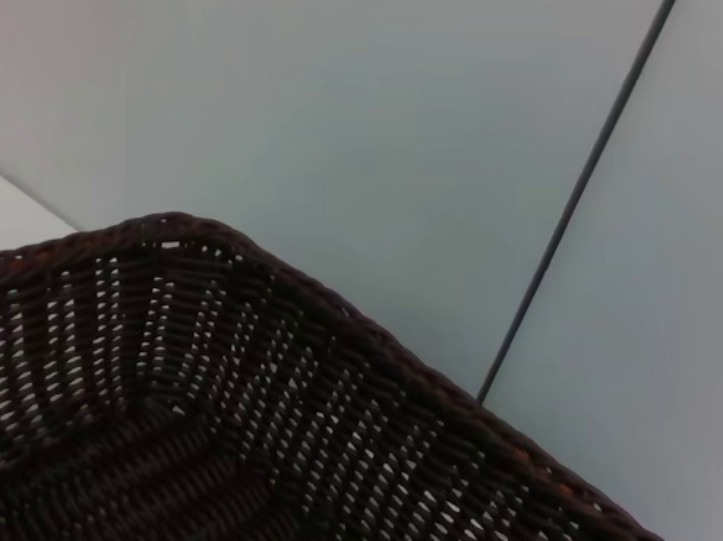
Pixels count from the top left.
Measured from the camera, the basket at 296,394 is 392 mm away.
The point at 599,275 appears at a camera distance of 352 mm.
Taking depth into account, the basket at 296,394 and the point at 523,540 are 113 mm apart.
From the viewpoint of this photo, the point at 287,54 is 410 mm away.
